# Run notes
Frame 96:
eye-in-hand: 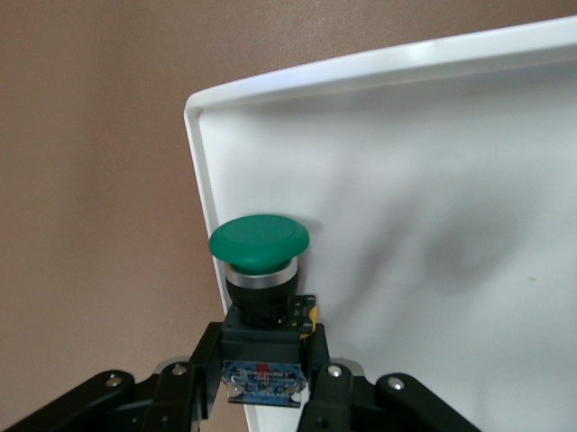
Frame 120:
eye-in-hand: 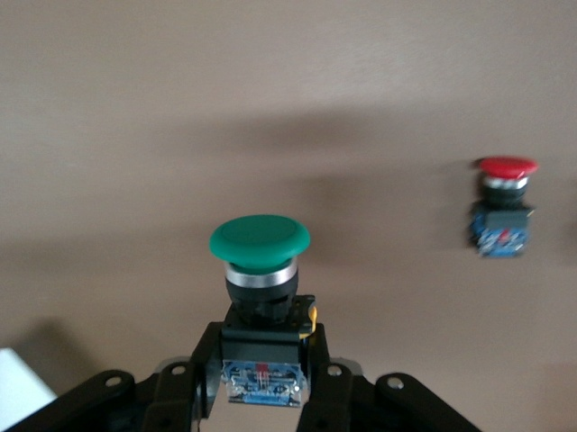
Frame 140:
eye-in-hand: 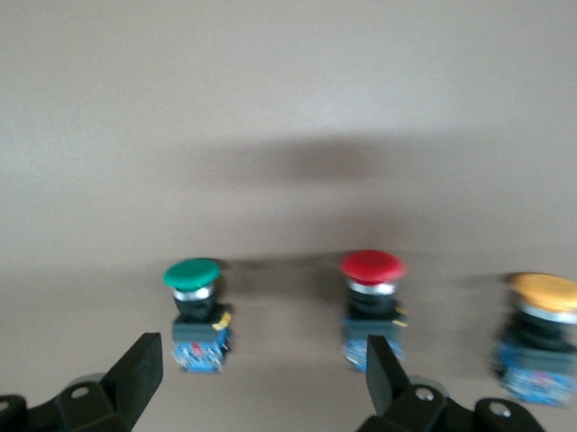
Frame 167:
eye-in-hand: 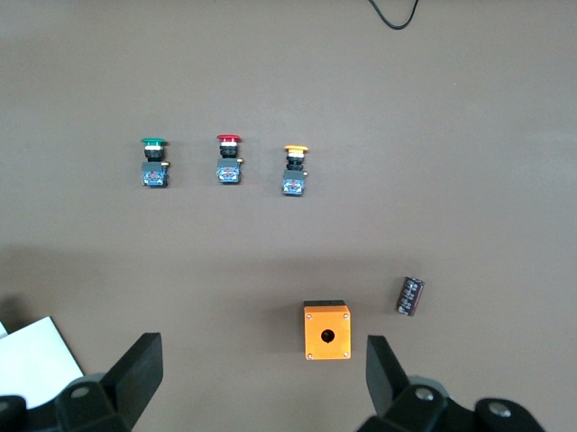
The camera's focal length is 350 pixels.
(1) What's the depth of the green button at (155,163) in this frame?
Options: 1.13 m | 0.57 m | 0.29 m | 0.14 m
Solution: 0.57 m
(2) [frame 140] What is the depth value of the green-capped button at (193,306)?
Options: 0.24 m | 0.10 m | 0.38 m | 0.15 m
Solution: 0.24 m
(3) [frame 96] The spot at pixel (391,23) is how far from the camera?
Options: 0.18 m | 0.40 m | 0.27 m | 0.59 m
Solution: 0.18 m
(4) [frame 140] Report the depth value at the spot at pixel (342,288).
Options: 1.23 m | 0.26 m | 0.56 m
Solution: 0.26 m
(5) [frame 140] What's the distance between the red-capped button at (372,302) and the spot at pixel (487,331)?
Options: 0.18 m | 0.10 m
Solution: 0.10 m
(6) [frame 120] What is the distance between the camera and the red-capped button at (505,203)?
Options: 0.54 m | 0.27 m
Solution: 0.27 m
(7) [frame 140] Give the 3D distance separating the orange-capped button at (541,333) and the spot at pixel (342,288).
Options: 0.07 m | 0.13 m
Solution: 0.13 m
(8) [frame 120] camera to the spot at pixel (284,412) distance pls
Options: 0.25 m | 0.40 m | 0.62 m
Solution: 0.40 m
